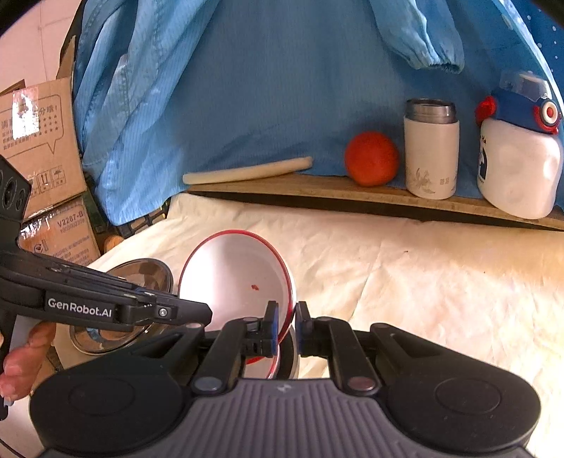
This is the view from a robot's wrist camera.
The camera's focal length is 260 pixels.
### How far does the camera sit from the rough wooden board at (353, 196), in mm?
325 mm

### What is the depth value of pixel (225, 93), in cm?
38 cm

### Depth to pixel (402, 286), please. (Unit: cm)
26 cm

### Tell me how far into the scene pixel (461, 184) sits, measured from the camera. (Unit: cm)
27 cm

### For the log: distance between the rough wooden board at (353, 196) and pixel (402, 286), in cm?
13 cm

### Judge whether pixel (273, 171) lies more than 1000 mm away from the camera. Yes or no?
no

